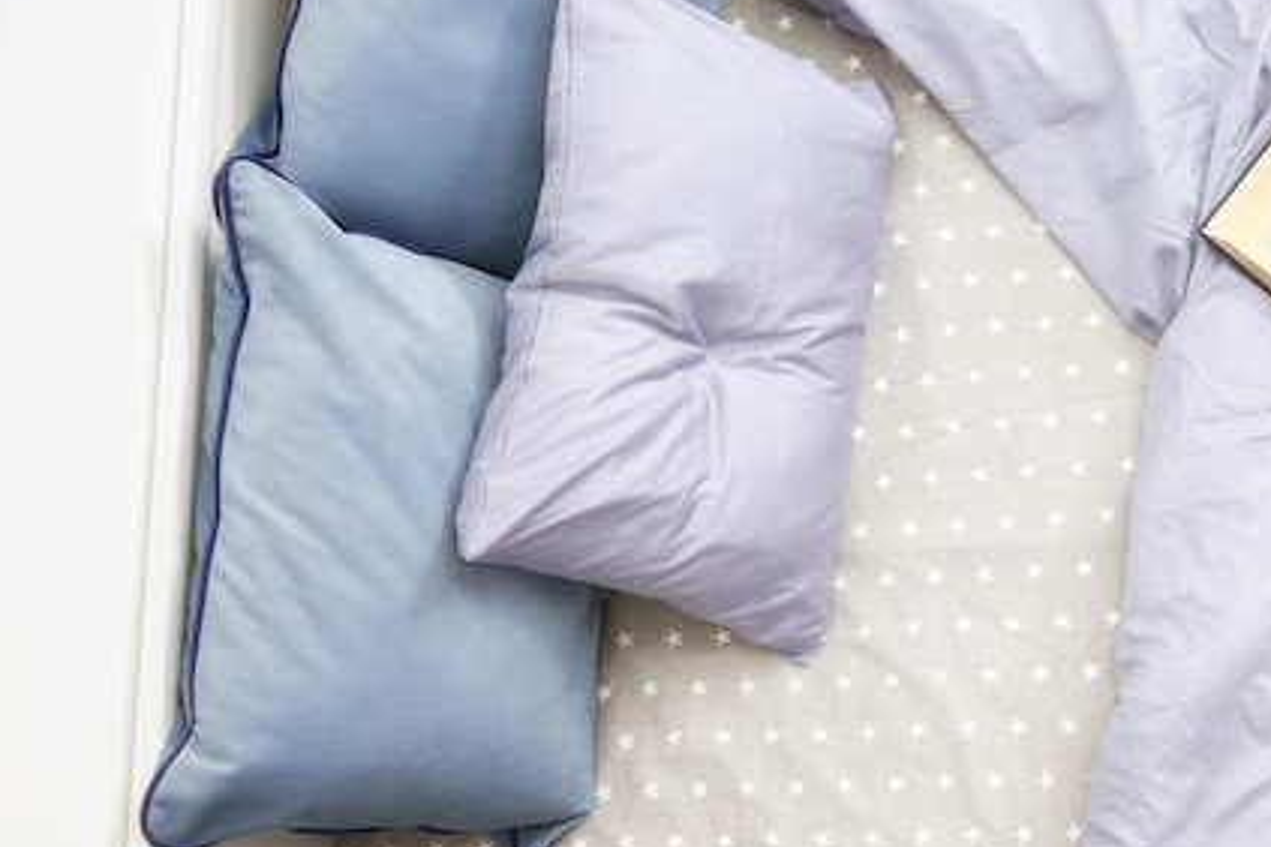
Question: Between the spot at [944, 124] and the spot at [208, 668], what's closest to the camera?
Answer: The spot at [208, 668]

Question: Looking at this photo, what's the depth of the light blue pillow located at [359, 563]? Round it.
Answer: 1.8 m

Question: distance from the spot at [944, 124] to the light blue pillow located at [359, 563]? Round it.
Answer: 0.7 m

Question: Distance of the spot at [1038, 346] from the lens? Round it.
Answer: 2.0 m

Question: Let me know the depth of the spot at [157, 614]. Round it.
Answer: 1.8 m

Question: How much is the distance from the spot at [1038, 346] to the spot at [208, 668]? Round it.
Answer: 0.7 m

